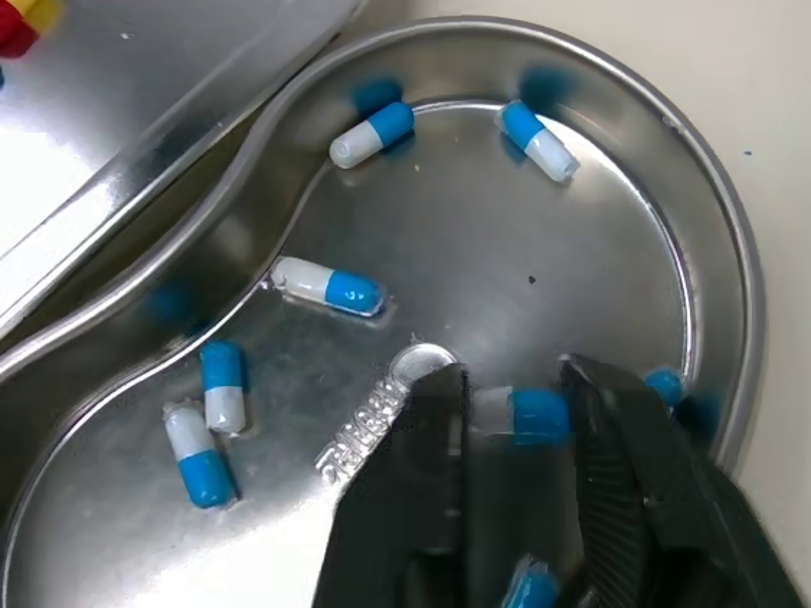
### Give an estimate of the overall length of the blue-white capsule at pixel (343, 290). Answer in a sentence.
The longest measurement of the blue-white capsule at pixel (343, 290) is around 2.5 cm.

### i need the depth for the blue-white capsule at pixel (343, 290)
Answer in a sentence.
The blue-white capsule at pixel (343, 290) appears at a camera distance of 11.7 cm.

